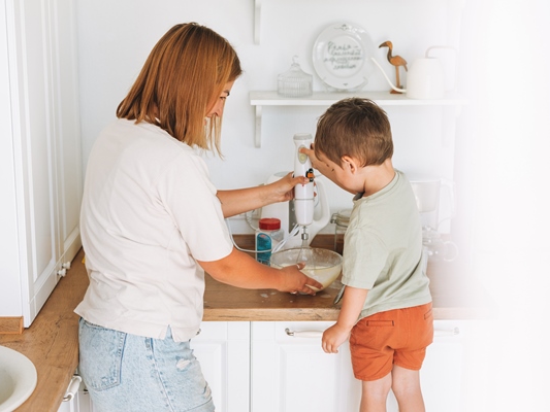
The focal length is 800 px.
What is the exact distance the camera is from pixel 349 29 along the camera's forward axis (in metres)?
2.46

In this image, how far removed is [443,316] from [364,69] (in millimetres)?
824

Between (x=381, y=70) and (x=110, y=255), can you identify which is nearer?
(x=110, y=255)

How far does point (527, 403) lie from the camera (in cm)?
260

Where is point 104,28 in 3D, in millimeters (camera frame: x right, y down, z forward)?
(-521, -544, 2461)

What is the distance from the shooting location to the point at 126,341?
1705mm

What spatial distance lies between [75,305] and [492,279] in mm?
1343

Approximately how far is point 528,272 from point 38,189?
157cm

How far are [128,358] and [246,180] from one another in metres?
0.99

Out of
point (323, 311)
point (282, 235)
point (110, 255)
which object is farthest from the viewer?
point (282, 235)

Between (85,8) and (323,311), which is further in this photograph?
(85,8)

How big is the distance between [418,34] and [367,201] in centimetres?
81

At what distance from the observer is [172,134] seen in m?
1.71

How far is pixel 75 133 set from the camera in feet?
7.98

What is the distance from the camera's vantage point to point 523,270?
2606 millimetres

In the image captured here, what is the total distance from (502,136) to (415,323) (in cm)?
82

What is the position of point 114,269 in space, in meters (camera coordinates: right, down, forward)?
(-0.34, 0.13, 1.71)

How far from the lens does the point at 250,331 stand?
2.11 m

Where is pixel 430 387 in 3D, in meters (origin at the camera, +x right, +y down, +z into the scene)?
(0.42, 0.49, 2.17)

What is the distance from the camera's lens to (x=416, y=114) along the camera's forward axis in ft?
8.40

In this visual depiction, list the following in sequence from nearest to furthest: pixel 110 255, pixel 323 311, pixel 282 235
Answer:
pixel 110 255 → pixel 323 311 → pixel 282 235

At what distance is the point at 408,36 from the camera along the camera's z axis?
97.8 inches
